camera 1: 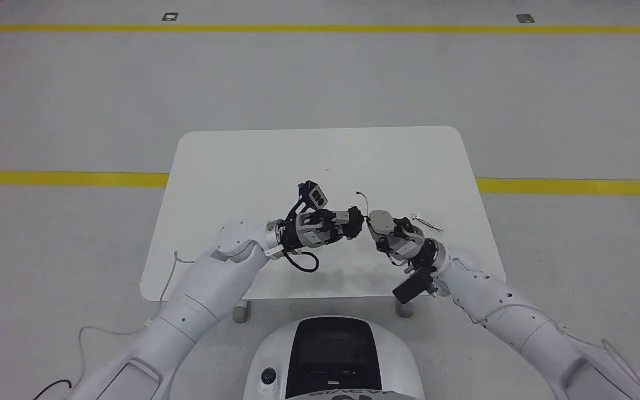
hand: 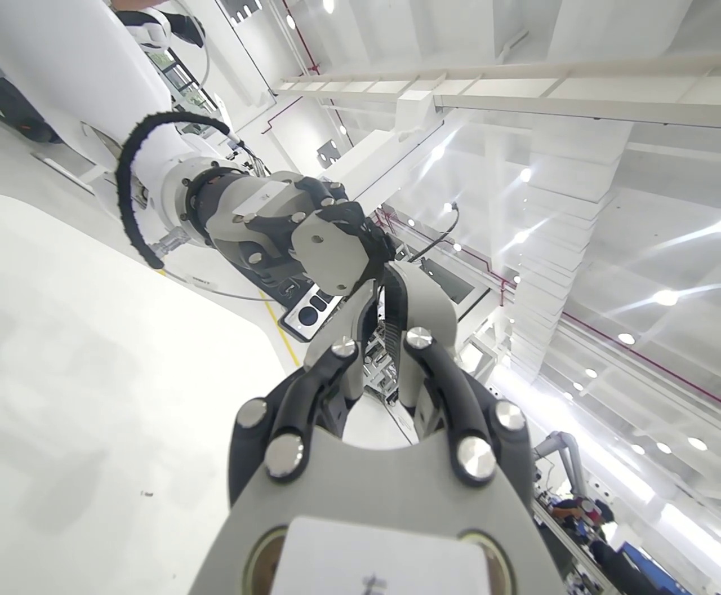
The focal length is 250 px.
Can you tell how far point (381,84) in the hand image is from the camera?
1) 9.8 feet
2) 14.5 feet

2

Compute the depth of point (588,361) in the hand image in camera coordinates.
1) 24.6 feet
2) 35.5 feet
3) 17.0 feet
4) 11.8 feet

3

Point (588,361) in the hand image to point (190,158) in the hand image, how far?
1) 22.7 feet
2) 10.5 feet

1

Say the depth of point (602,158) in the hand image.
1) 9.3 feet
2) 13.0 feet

1

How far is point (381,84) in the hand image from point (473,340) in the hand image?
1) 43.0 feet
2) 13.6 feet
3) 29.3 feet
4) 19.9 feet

4

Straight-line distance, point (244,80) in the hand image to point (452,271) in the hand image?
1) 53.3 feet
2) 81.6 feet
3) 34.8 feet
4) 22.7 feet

4

